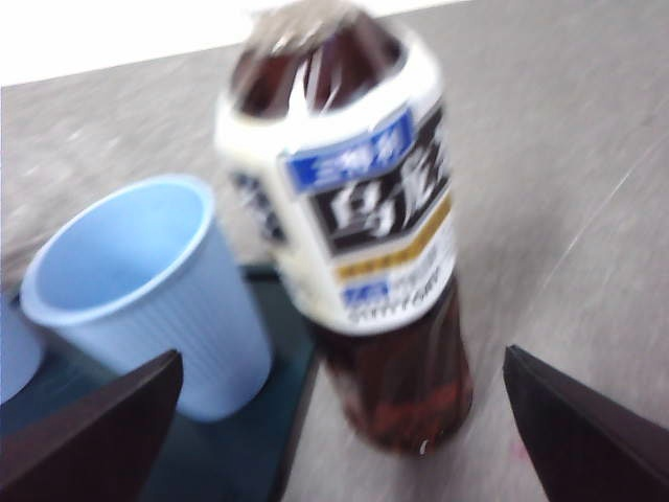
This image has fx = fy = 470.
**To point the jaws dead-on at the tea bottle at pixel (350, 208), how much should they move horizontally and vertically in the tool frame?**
right 0.001 m, then up 0.038 m

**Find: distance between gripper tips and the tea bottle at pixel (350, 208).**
approx 0.040 m

